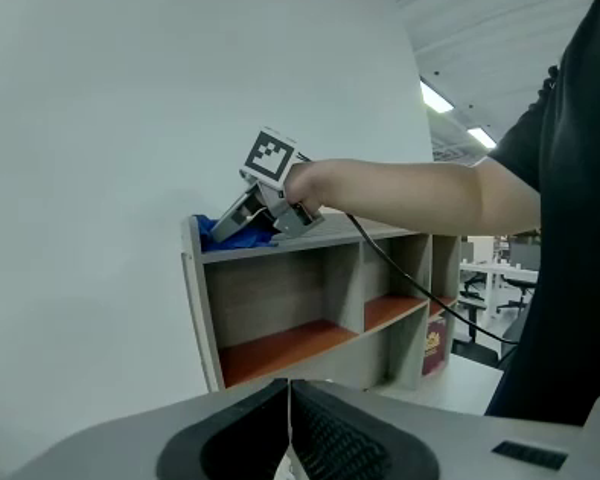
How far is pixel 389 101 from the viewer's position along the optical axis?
0.74 m

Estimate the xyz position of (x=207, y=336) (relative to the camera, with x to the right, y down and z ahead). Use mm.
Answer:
(-129, 134, 290)

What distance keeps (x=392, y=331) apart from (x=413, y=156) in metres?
0.65

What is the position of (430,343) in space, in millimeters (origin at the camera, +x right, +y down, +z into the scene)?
(485, 369, 735)

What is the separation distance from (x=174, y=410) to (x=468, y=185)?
0.38 metres

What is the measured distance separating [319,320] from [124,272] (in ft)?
1.46

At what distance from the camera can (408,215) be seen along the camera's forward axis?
31.0 centimetres

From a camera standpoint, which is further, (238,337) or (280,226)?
(238,337)

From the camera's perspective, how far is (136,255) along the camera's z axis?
0.35 meters

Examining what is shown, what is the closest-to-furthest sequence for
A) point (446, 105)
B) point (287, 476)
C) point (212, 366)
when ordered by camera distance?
1. point (212, 366)
2. point (287, 476)
3. point (446, 105)

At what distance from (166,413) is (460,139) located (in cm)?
515.8

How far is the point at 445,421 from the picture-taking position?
5.7 cm

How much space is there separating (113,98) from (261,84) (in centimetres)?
31.0

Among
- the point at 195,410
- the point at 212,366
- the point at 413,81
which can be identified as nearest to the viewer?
the point at 195,410

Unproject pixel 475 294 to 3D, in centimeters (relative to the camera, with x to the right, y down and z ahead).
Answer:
(268.6, 76.4, 298.5)

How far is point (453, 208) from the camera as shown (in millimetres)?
286

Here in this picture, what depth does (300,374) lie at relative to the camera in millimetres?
537

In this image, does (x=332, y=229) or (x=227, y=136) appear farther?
(x=332, y=229)

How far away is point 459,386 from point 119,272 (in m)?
1.08

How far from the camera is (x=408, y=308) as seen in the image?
590 millimetres

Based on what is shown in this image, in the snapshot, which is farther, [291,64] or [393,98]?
[393,98]

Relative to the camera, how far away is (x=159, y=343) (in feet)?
1.21

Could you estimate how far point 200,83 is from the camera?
407mm
